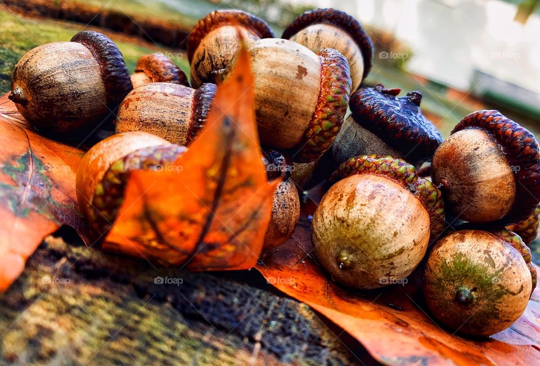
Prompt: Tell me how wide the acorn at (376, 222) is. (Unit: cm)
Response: 1.8 centimeters

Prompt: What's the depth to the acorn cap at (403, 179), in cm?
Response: 9.7 centimeters

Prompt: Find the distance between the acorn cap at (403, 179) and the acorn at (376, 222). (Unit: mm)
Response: 12 millimeters

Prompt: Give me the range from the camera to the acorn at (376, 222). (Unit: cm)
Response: 8.8 centimeters

